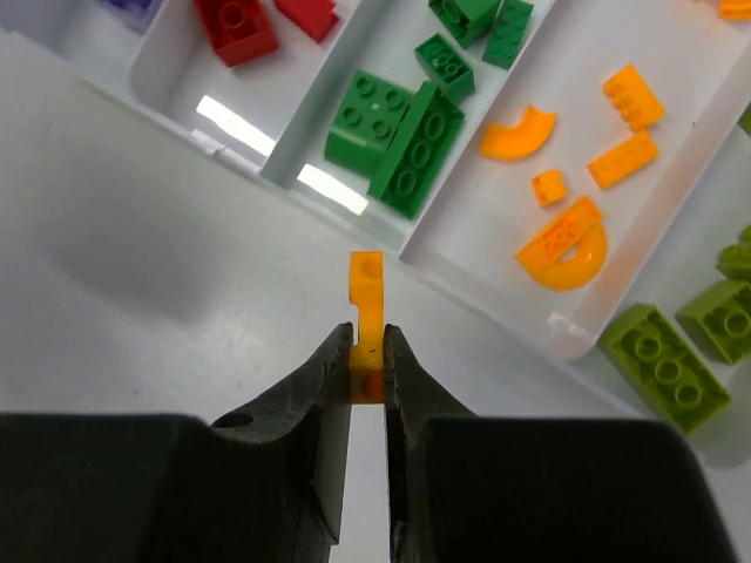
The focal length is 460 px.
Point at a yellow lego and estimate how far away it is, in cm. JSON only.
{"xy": [637, 151], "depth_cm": 24.2}
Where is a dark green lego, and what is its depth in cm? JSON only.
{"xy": [640, 340], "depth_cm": 23.6}
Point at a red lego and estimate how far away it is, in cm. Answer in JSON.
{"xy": [238, 28], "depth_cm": 23.3}
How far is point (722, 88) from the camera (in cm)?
24.3
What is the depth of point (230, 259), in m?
0.266
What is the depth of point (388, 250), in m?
0.255
